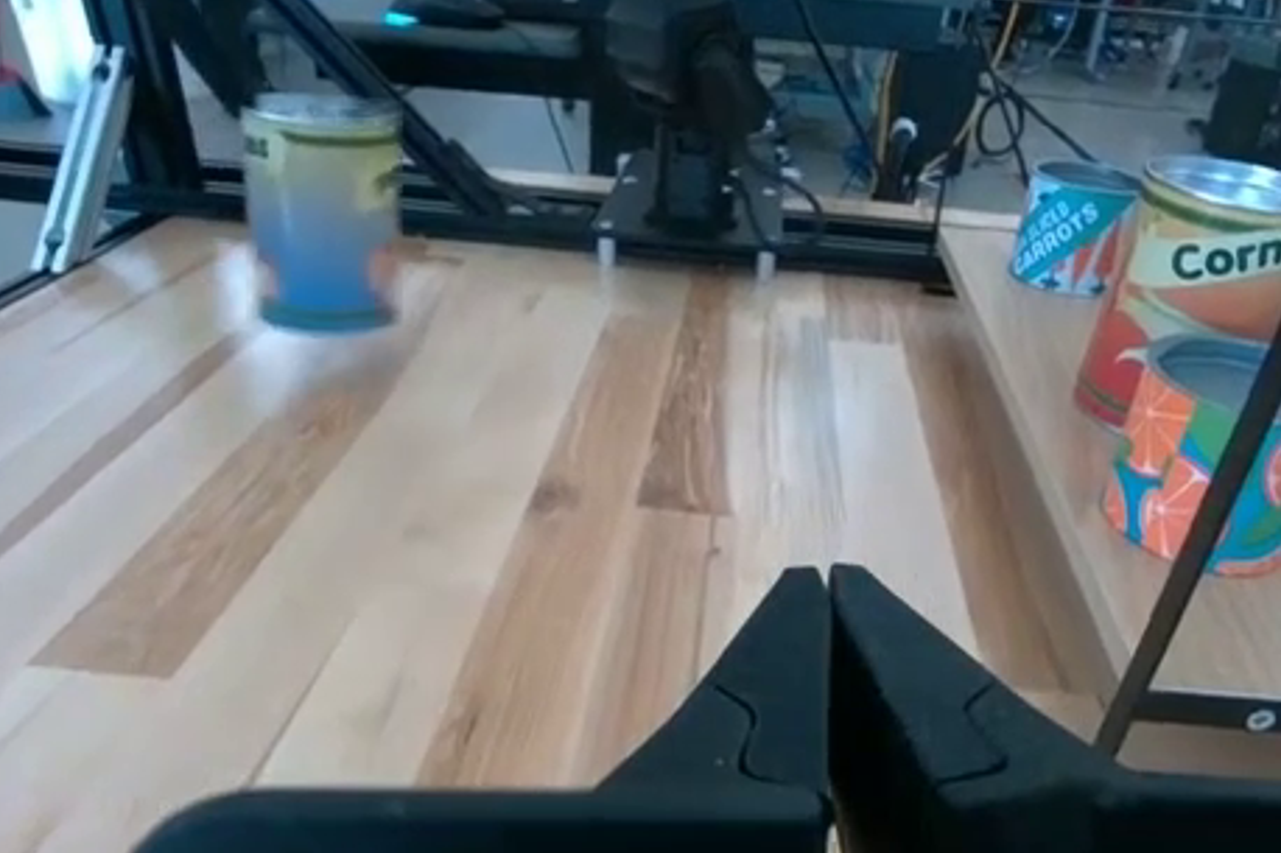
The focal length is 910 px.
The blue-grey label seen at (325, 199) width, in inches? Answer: 3 inches
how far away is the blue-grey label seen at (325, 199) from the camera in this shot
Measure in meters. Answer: 0.45 meters
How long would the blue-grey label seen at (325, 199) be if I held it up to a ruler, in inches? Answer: 4 inches
